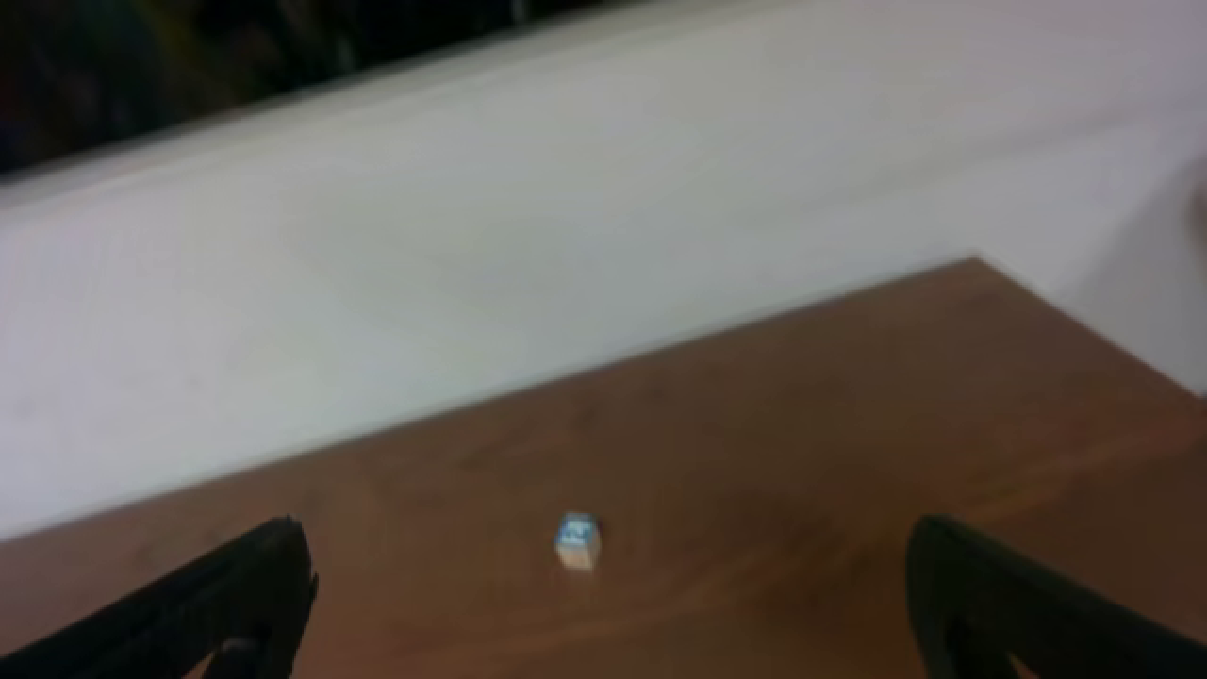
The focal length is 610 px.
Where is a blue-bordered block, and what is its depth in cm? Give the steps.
Position in the image: (576, 544)
Opposite edges: (578, 513), (578, 568)
Apparent size = 568 − 513 = 55 px
Actual size ≈ 4.8 cm
Depth = focal length × actual size ÷ apparent size = 610 × 4.8 ÷ 55 = 53.2 cm
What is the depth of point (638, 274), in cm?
74.7
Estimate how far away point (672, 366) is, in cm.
75.7
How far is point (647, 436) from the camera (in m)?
0.669
